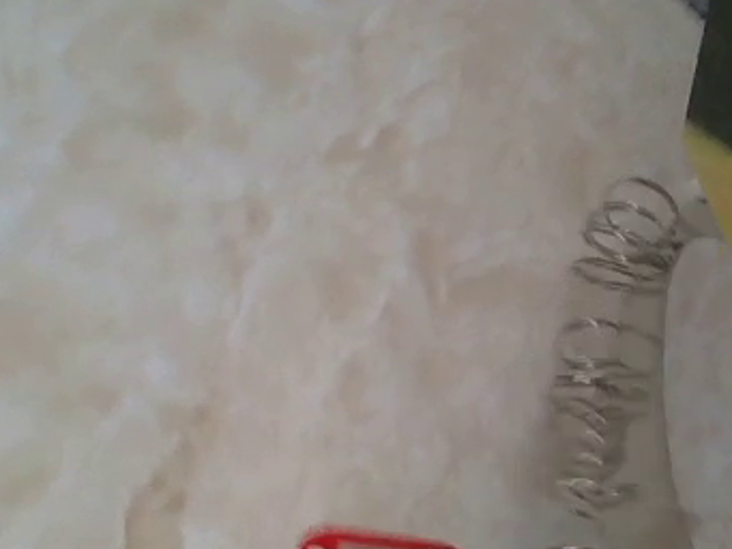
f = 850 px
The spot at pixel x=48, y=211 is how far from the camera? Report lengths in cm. 34.7 cm or so.
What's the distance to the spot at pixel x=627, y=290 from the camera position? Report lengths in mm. It's roughly 525 mm from the lens.
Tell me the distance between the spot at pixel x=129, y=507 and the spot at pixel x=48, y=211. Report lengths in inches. Roughly 4.7 in in a straight line.
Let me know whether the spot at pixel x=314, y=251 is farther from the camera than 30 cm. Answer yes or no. yes
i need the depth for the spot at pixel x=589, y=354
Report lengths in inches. It's roughly 19.4 in from the lens.
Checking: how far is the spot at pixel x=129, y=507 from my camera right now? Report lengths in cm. The depth is 33.2 cm.
